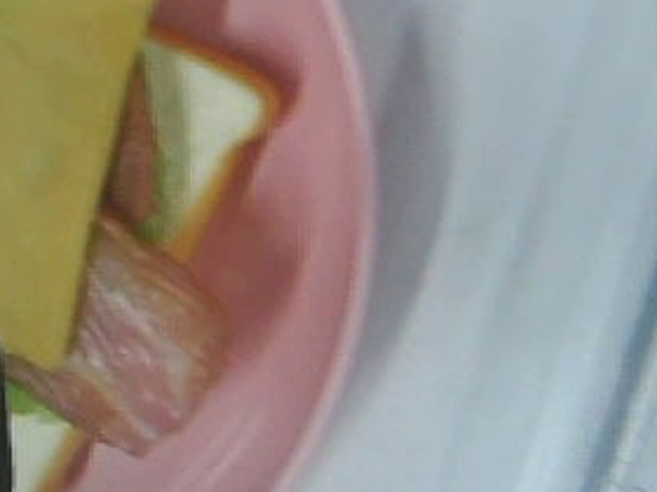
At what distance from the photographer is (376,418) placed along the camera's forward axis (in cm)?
26.7

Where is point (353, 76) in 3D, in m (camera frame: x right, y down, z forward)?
(0.005, -0.032, 0.221)

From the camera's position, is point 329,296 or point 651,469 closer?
point 329,296

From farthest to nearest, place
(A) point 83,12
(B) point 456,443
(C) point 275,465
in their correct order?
(B) point 456,443, (C) point 275,465, (A) point 83,12

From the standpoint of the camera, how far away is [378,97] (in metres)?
0.25

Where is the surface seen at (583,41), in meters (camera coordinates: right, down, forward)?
(0.054, -0.043, 0.244)

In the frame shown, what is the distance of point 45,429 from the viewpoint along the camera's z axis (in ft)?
0.82

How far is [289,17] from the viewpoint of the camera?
23.7 cm

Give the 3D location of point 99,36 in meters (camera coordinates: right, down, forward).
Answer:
(-0.044, -0.040, 0.221)

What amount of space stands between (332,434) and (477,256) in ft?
0.17

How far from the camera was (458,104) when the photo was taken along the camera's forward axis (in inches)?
9.86

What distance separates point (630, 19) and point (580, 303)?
0.06 m

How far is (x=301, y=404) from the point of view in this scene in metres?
0.24

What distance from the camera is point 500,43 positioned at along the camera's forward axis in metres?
0.25

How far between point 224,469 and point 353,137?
7.9 cm

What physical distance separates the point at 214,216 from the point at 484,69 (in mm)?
66

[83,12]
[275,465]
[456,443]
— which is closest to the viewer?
[83,12]

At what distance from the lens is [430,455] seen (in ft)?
0.87

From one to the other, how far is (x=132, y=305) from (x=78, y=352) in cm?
1.5

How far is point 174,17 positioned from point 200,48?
0.01m

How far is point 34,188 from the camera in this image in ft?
0.75

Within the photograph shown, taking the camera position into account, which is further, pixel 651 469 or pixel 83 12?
pixel 651 469

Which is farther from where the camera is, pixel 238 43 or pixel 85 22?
pixel 238 43
